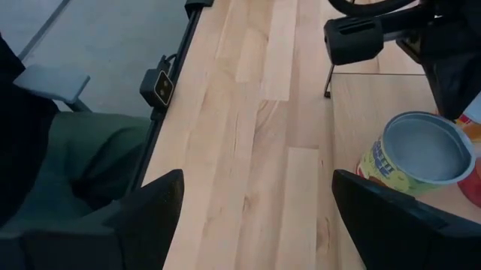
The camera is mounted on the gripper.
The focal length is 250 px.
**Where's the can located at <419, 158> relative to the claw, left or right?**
right

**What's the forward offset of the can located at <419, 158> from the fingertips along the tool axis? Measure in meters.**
0.08m

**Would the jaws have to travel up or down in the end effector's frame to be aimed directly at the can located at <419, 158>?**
down

